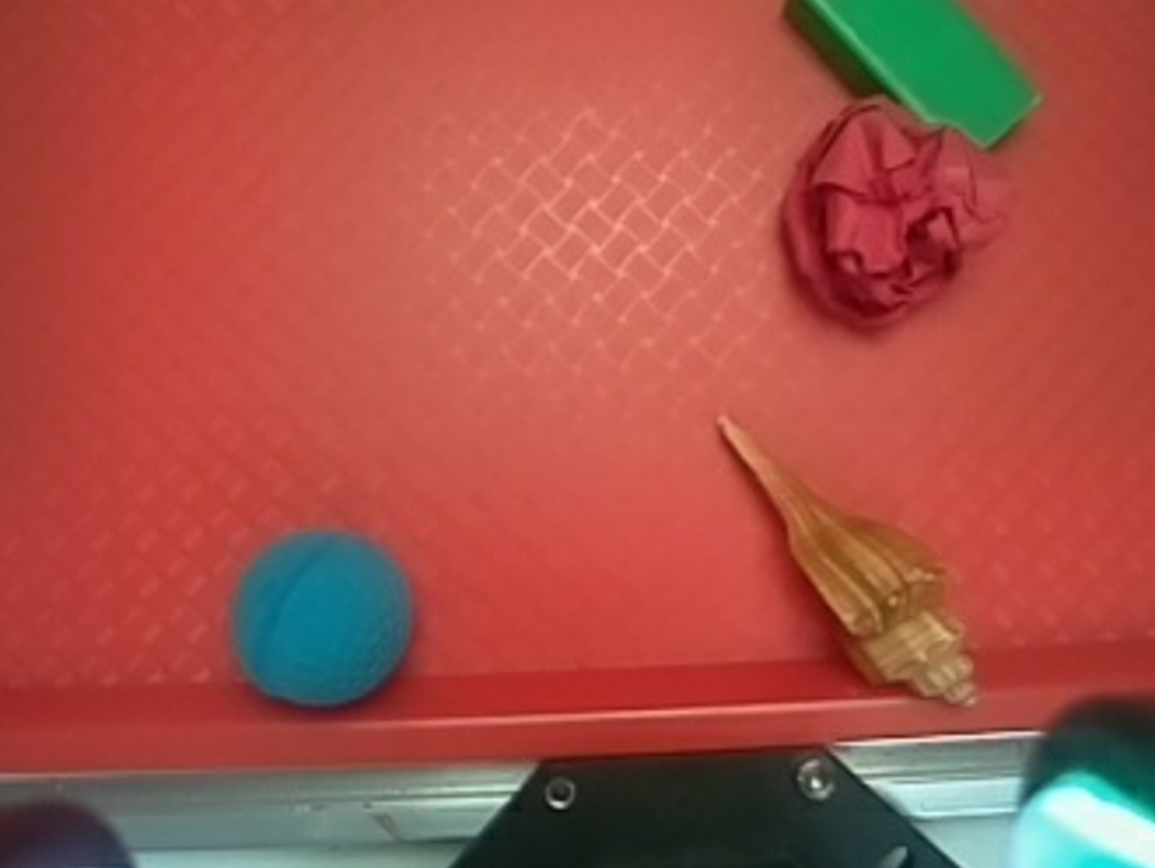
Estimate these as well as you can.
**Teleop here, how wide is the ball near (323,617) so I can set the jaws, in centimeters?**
Close to 4.0 cm.

